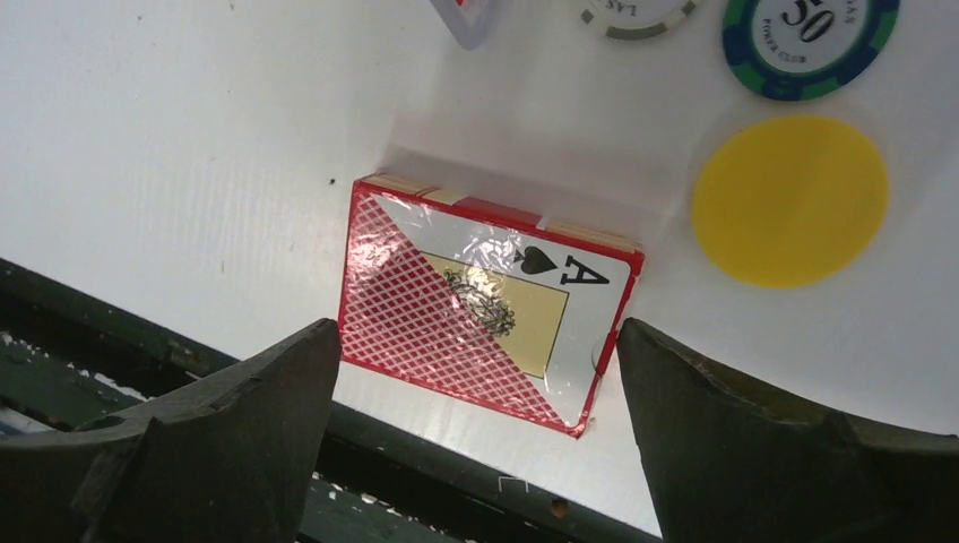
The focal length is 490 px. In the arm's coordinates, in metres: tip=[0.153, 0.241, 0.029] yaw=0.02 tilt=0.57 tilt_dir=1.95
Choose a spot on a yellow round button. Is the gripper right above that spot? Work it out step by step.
Yellow round button: pixel (789, 199)
Where the gripper would land: (482, 320)
Error right in the picture ≈ 0.086 m
Error up in the picture ≈ 0.038 m
Picture right, in the arm's axes = (cos(yaw), sin(yaw)) = (cos(0.02), sin(0.02)) = (1.000, 0.020)
Picture up, in the arm's axes = (-sin(yaw), cos(yaw)) = (-0.020, 1.000)
Move = error right × picture right + error up × picture up = 0.086 × (1.000, 0.020) + 0.038 × (-0.020, 1.000) = (0.085, 0.040) m
New position = tip + move = (0.153, 0.241) + (0.085, 0.040) = (0.238, 0.281) m
Distance to move = √(0.085² + 0.040²) = 0.094 m
Lined up (within 0.02 m)? 0.094 ≥ 0.02, so no
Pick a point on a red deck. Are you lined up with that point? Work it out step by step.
Red deck: pixel (486, 300)
Where the gripper would land: (482, 320)
Error right in the picture ≈ 0.001 m
Error up in the picture ≈ 0.006 m
Picture right, in the arm's axes = (cos(yaw), sin(yaw)) = (cos(0.02), sin(0.02)) = (1.000, 0.020)
Picture up, in the arm's axes = (-sin(yaw), cos(yaw)) = (-0.020, 1.000)
Move = error right × picture right + error up × picture up = 0.001 × (1.000, 0.020) + 0.006 × (-0.020, 1.000) = (0.001, 0.006) m
New position = tip + move = (0.153, 0.241) + (0.001, 0.006) = (0.154, 0.247) m
Distance to move = √(0.001² + 0.006²) = 0.006 m
Lined up (within 0.02 m)? 0.006 < 0.02, so yes
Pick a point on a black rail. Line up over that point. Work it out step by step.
Black rail: pixel (170, 373)
Where the gripper would land: (482, 320)
Error right in the picture ≈ -0.153 m
Error up in the picture ≈ -0.055 m
Picture right, in the arm's axes = (cos(yaw), sin(yaw)) = (cos(0.02), sin(0.02)) = (1.000, 0.020)
Picture up, in the arm's axes = (-sin(yaw), cos(yaw)) = (-0.020, 1.000)
Move = error right × picture right + error up × picture up = -0.153 × (1.000, 0.020) + (-0.055) × (-0.020, 1.000) = (-0.152, -0.058) m
New position = tip + move = (0.153, 0.241) + (-0.152, -0.058) = (0.001, 0.183) m
Distance to move = √((-0.152)² + (-0.058)²) = 0.163 m
Lined up already (within 0.02 m)? 0.163 ≥ 0.02, so no
